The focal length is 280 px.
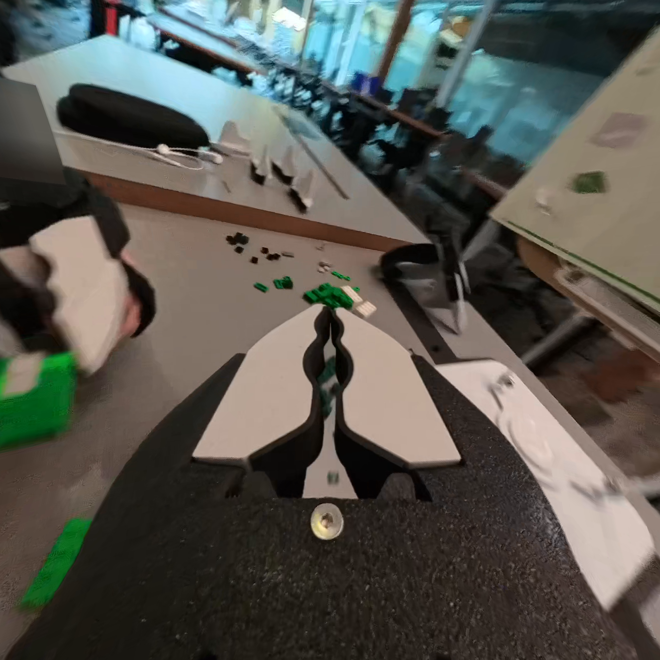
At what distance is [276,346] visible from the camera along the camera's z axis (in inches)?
3.87

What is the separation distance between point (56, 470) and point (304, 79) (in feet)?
19.829

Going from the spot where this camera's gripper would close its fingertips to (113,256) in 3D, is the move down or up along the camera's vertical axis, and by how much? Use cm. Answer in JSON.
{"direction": "up", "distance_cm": 2.7}

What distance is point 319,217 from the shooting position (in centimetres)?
48.8

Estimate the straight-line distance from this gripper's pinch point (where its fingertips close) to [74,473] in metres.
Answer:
0.179

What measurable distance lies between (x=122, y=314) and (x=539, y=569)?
167 millimetres

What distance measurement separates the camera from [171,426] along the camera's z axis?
70 mm

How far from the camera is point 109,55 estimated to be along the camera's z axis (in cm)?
77.7

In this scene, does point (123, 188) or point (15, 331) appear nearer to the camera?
point (15, 331)

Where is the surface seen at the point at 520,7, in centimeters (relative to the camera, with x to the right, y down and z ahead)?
(253.9, -428.5, 368.2)

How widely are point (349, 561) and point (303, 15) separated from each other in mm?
7503

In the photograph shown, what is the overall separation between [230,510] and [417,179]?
3.426m

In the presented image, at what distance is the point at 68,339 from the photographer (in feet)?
0.362

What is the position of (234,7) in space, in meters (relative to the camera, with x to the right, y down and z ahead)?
(-1.449, -4.905, 4.205)

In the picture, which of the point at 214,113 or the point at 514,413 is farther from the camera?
the point at 214,113

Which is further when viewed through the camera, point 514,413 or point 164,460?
point 514,413

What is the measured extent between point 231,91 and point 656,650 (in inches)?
61.29

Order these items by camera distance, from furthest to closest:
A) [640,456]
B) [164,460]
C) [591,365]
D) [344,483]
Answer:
1. [591,365]
2. [640,456]
3. [344,483]
4. [164,460]

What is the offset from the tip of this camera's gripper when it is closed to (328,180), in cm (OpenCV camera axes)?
(-0.4, -35.3, 52.9)

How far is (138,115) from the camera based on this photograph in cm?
42.1

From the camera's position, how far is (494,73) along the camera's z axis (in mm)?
4035

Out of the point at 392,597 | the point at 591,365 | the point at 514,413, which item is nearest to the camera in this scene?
the point at 392,597

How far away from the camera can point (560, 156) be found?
0.858 feet

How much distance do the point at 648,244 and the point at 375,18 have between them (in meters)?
6.623

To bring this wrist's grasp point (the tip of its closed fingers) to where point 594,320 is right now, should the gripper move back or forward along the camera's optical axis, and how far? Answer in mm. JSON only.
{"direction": "forward", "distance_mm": 1306}

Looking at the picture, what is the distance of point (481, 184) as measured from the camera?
5.501 ft

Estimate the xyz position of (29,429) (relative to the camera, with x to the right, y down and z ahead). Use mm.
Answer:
(-97, 32, 90)
